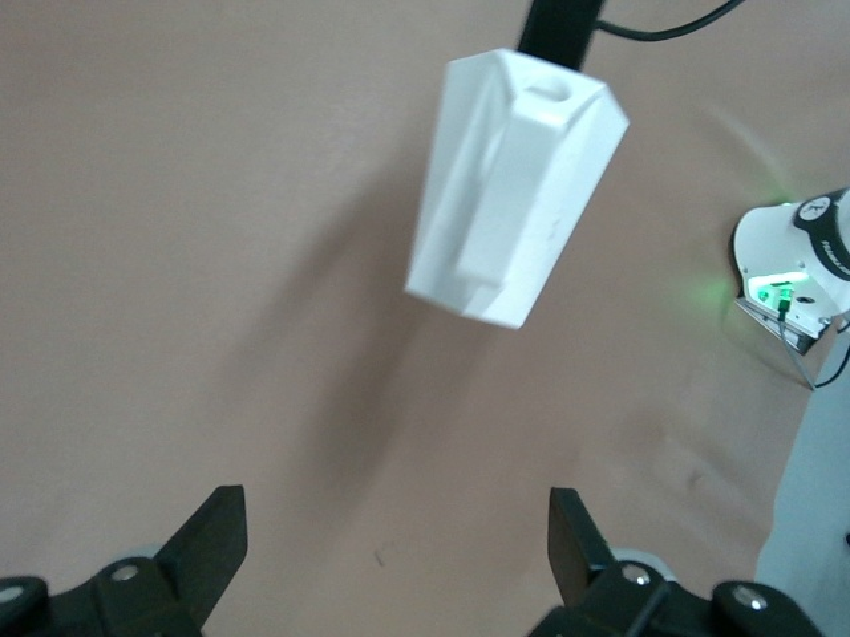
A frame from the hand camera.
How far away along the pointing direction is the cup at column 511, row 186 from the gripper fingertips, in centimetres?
9
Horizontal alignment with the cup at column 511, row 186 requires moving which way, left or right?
right
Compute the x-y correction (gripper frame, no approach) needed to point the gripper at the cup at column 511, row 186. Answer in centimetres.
5 right / 12 up
